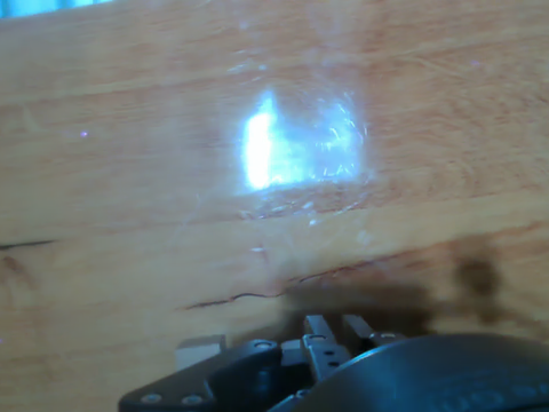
Input: What's the range from the camera to the point at (31,135)?
Output: 37.0 cm
Input: How far does the point at (84,158) sit from the point at (434,262)?
Output: 25.8 cm
Input: What depth would a depth sensor at the camera report for the point at (365,124)?
Output: 36.4 cm
Input: Looking at this photo, what's the depth of the point at (406,42)?
Output: 36.3 cm
Input: How far do you reckon the point at (406,42) is from the point at (31,135)?
Output: 27.4 cm
Input: Can you tell how far the point at (434,262) is from the camera?
Output: 36.2 cm
